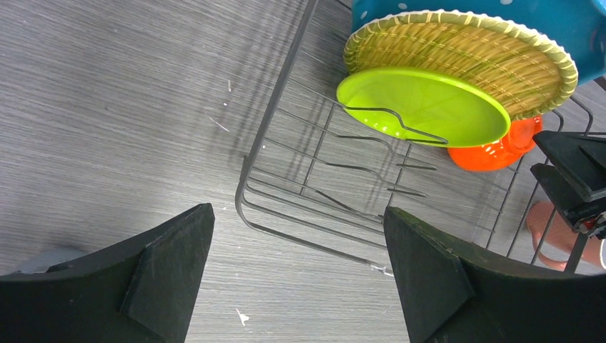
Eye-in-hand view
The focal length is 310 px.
Quick question: the dish rack at (x=329, y=171) or the orange bowl at (x=487, y=157), which is farther from the gripper's fingertips?
the orange bowl

Which sideways direction should the gripper take to stay clear of the lime green plate at (x=444, y=107)?
left

To head to the lime green plate at (x=444, y=107), should the dish rack at (x=329, y=171) move down or up in the image?
up

